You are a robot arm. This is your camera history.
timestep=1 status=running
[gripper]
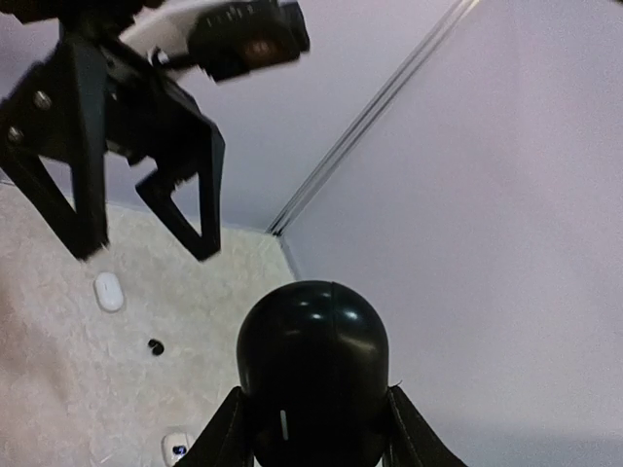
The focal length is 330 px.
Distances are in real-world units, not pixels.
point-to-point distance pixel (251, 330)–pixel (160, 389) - 0.44 meters.
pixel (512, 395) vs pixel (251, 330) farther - Pixel (512, 395).
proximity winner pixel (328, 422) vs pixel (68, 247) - Pixel (328, 422).
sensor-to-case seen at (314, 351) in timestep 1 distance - 0.07 meters.
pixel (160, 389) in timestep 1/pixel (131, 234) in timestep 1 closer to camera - Pixel (160, 389) in timestep 1.
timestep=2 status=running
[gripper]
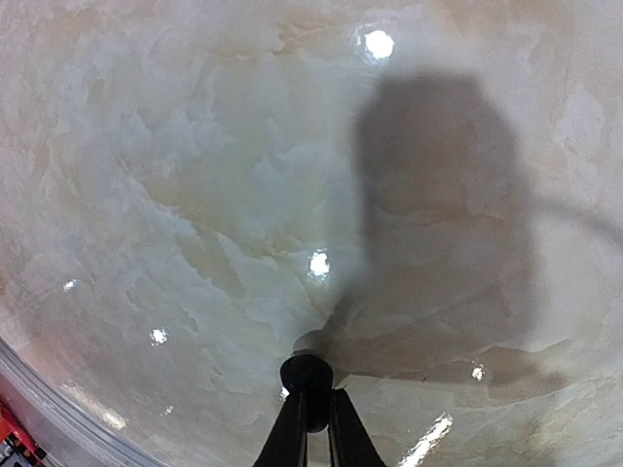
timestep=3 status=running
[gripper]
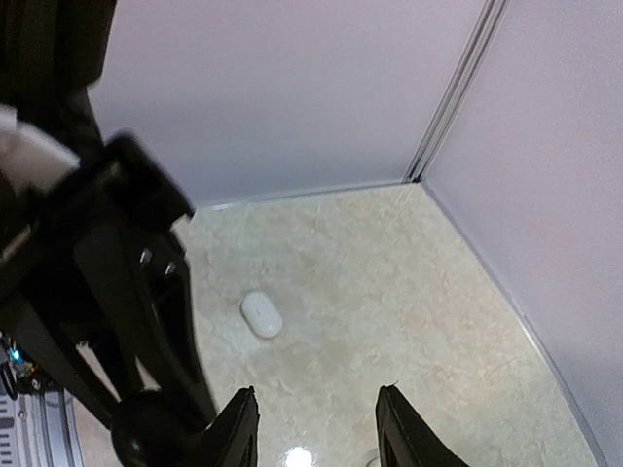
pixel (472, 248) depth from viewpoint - 0.63 meters.
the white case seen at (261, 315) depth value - 0.41 meters.
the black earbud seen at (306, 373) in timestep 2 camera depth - 0.10 meters.
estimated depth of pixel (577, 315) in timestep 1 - 0.38 meters.
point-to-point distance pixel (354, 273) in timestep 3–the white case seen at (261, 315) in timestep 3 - 0.17 meters.
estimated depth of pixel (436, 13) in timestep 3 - 0.46 meters.
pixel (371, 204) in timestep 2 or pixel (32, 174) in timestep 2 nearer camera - Pixel (371, 204) in timestep 2.
